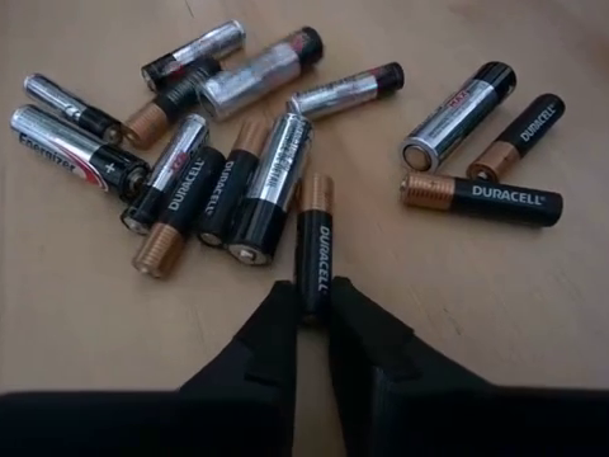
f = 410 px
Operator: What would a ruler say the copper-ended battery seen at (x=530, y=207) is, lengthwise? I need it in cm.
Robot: 4.3
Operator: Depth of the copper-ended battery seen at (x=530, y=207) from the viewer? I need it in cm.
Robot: 11.2
